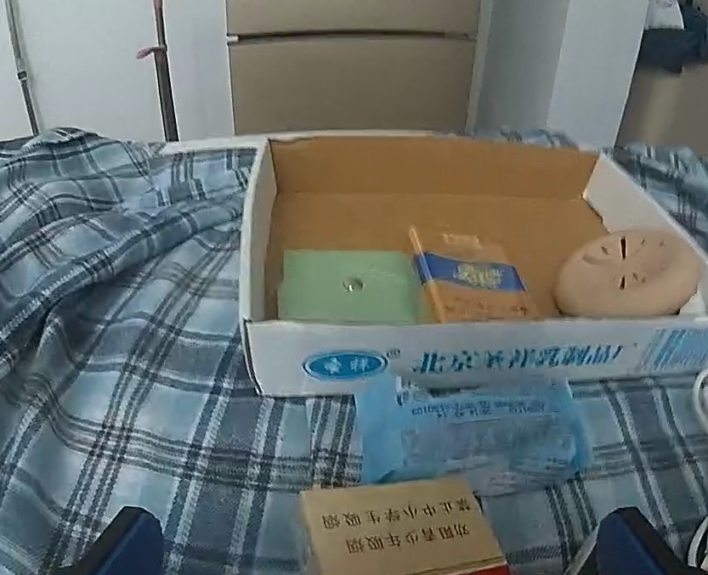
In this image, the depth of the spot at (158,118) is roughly 58.9 in.
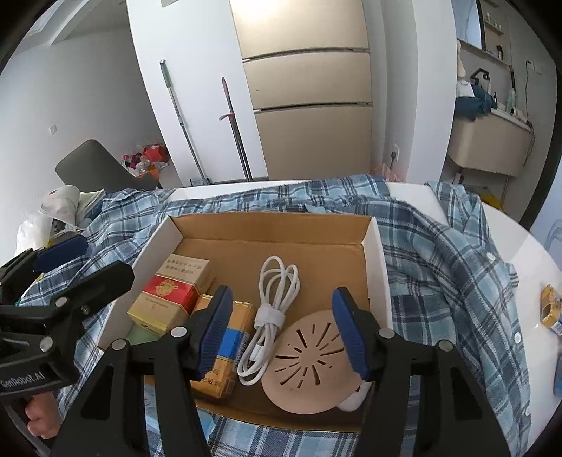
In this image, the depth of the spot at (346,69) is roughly 25.4 in.
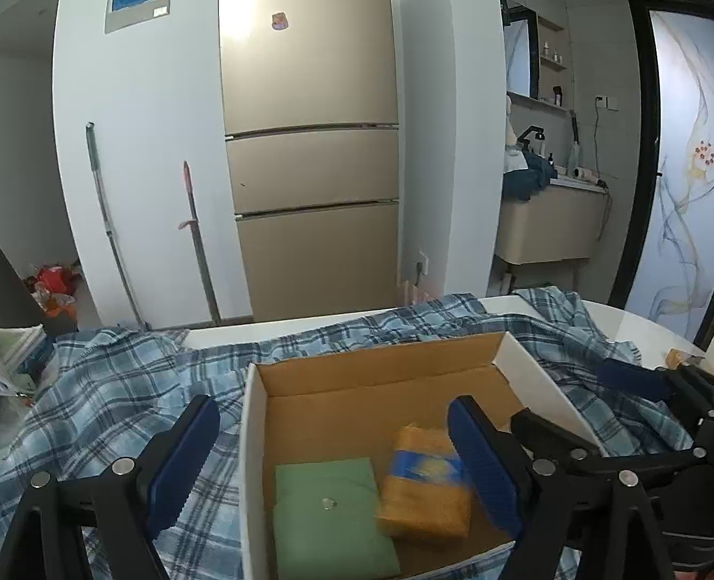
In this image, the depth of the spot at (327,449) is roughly 8.9 in.
